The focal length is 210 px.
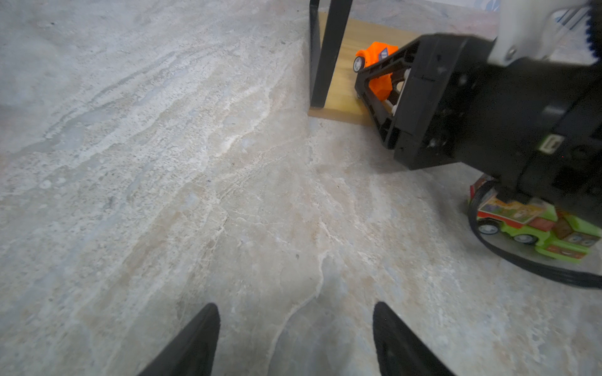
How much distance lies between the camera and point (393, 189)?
0.172 meters

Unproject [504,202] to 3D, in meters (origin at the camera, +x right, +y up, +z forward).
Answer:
(0.127, -0.006, 0.129)

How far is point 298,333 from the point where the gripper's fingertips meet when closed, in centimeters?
2.7

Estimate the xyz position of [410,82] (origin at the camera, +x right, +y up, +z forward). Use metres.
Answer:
(0.066, 0.059, 0.122)

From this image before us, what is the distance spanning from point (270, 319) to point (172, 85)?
202mm

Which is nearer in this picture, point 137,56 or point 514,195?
point 514,195

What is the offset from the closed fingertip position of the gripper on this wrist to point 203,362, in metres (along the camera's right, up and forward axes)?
(-0.035, -0.010, -0.014)

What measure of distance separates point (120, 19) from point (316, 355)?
352 millimetres

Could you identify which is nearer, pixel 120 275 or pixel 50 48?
pixel 120 275

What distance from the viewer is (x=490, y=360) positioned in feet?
0.393

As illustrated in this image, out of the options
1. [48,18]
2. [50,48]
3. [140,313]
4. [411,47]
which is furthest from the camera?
[48,18]

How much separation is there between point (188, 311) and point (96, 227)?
74 millimetres

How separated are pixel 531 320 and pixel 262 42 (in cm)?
33.3

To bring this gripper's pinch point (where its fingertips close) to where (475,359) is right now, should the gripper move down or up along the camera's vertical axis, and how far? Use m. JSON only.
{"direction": "down", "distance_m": 0.037}

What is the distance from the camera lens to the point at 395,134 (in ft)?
0.489

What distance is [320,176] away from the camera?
166 millimetres

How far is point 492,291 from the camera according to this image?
0.141 m

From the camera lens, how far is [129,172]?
14.4 centimetres

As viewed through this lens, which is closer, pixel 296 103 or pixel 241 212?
pixel 241 212

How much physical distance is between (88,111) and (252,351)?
0.663 ft

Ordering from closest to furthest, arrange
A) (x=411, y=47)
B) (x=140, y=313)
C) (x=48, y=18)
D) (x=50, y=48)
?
(x=140, y=313), (x=411, y=47), (x=50, y=48), (x=48, y=18)

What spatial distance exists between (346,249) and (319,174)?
0.191 feet

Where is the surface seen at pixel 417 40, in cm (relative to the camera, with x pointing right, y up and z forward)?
(7.3, 8.5, 12.7)

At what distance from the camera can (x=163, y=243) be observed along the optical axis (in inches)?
4.91

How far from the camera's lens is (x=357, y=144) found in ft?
0.627

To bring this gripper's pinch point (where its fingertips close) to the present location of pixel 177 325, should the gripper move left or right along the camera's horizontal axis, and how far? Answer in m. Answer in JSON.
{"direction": "left", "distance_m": 0.059}

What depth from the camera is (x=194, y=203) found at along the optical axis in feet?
0.459
